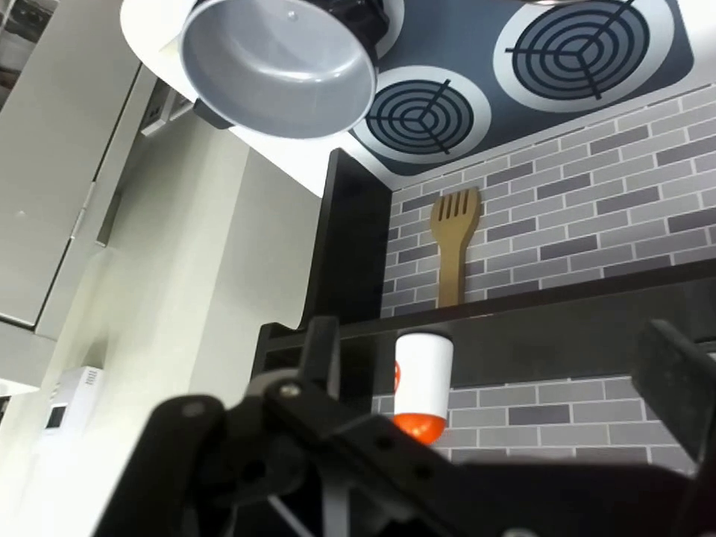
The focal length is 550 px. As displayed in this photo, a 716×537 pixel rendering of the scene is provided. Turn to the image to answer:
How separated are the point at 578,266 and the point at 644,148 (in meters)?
0.100

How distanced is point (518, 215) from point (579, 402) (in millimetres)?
158

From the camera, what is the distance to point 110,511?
8.5 cm

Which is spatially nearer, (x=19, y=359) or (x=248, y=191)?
(x=19, y=359)

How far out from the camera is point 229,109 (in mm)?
407

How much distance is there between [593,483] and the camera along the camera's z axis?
8.9cm

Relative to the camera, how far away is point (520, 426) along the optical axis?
0.372 m

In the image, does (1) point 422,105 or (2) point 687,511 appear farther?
(1) point 422,105

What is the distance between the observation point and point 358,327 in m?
0.337

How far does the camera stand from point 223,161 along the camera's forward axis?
0.812 m

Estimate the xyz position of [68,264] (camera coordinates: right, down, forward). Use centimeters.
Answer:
(-33.7, -0.5, 65.9)

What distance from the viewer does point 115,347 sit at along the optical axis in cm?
80.3

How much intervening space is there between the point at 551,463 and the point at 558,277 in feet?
1.052

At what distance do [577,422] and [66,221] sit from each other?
0.600 meters

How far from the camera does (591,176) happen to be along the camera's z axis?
1.345 feet

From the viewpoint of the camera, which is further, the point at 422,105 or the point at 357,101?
the point at 422,105

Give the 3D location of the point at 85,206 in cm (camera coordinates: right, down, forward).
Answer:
(-32.9, -7.6, 68.4)

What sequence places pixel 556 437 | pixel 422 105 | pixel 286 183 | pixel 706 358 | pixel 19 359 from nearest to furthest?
1. pixel 706 358
2. pixel 556 437
3. pixel 422 105
4. pixel 19 359
5. pixel 286 183

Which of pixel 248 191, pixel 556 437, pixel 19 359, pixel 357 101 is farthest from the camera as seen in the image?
pixel 248 191

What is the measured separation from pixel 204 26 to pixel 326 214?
0.166 meters

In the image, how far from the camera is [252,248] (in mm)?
737

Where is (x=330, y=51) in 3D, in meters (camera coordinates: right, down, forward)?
(-0.020, -0.160, 0.406)

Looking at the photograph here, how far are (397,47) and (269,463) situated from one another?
35.1 cm
